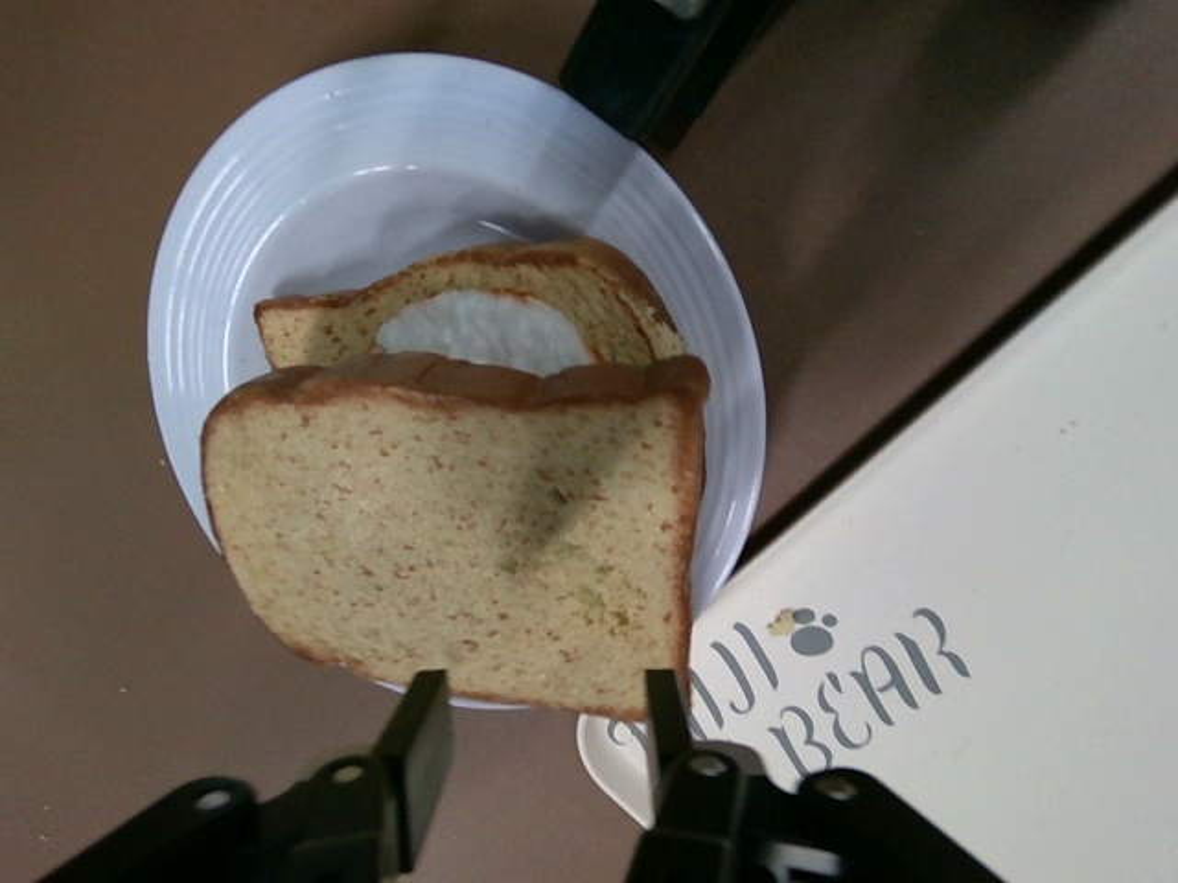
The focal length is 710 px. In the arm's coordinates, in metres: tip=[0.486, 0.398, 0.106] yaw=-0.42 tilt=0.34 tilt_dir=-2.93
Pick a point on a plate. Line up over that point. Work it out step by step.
Plate: pixel (378, 164)
Going straight down, the gripper lands at: (591, 615)
Offset right in the picture ≈ -0.077 m
Offset up in the picture ≈ 0.123 m
Picture right, in the arm's axes = (cos(yaw), sin(yaw)) = (cos(-0.42), sin(-0.42)) = (0.913, -0.408)
Picture up, in the arm's axes = (-sin(yaw), cos(yaw)) = (0.408, 0.913)
Move = offset right * picture right + offset up * picture up = -0.077 * (0.913, -0.408) + 0.123 * (0.408, 0.913) = (-0.020, 0.144) m
New position = tip + move = (0.486, 0.398) + (-0.020, 0.144) = (0.466, 0.542) m
Distance to move = sqrt((-0.020)^2 + 0.144^2) = 0.145 m
Lined up to begin with (within 0.02 m)? 0.145 >= 0.02, so no
